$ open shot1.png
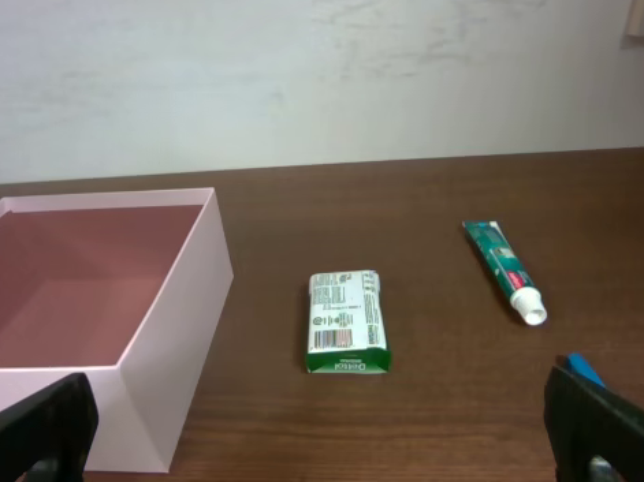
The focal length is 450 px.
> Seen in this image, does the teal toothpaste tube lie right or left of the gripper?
right
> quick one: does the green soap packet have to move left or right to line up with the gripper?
left
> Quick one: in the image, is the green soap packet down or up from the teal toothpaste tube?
down
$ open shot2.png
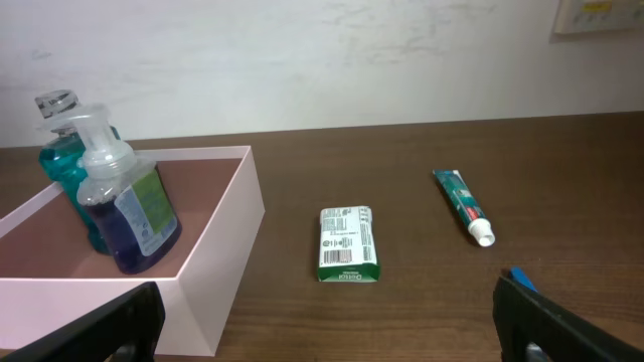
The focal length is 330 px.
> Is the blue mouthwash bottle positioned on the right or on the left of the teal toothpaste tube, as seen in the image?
left
